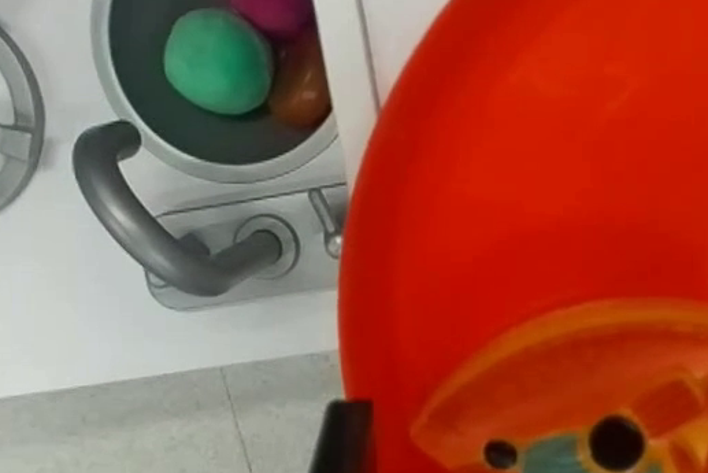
Of two statements, 'the curved grey faucet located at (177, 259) is left of the centre' and 'the curved grey faucet is right of the centre', which is false, the second or the first?
The second.

Splitting the image down the middle, would the left piece hold more or less of the green ball than the right piece?
More.

